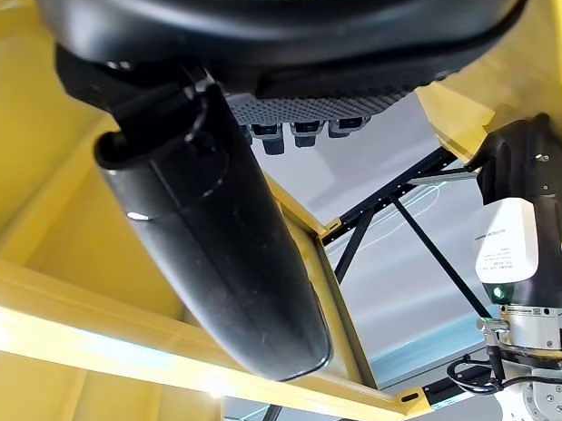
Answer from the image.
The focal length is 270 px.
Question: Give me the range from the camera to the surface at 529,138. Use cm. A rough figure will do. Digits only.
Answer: 28

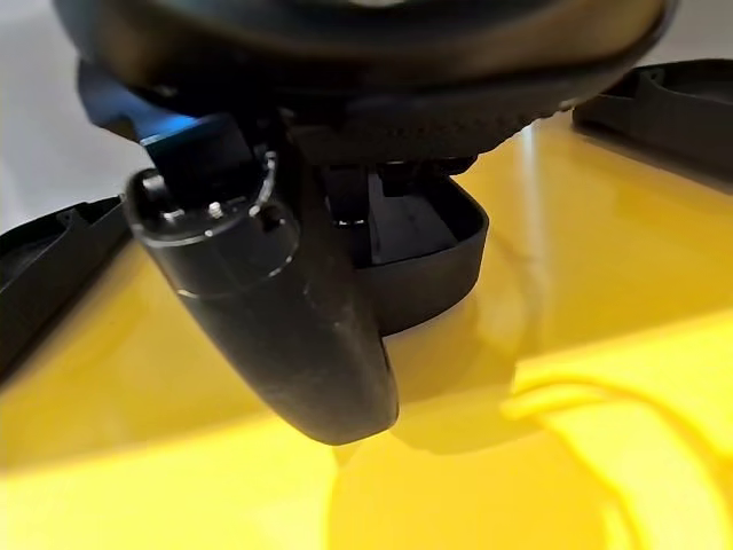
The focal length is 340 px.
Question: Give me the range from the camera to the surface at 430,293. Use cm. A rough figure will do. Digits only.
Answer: 15

